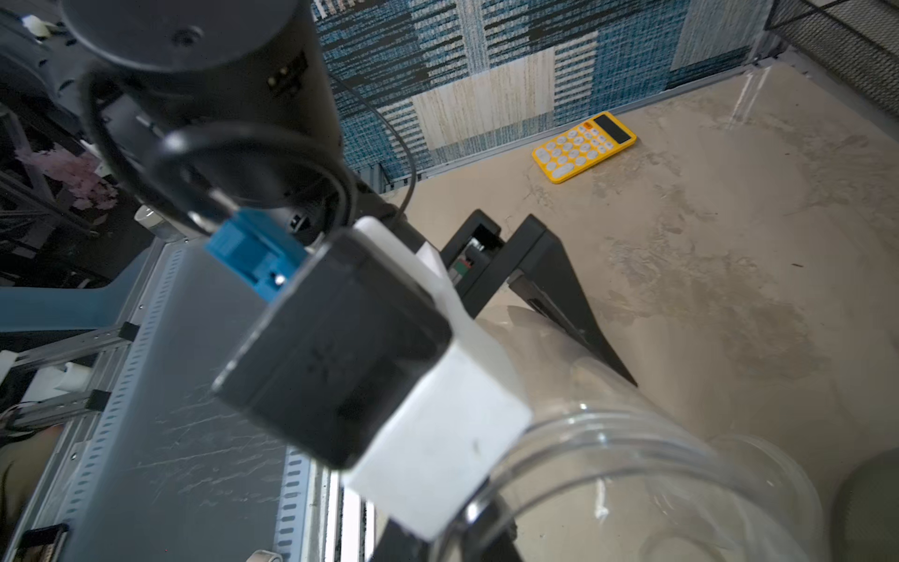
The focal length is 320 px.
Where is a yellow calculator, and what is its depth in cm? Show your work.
Position in the image: (600, 137)
Edges: (541, 168), (623, 125)
Size in pixels = √((623 - 541)² + (168 - 125)²) = 93 px
Actual size ≈ 14.2 cm
Distance = focal length × actual size / size in pixels = 320 × 14.2 / 93 = 48.9 cm
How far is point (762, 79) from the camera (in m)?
0.496
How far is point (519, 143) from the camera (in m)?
0.604
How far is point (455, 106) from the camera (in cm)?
58.9
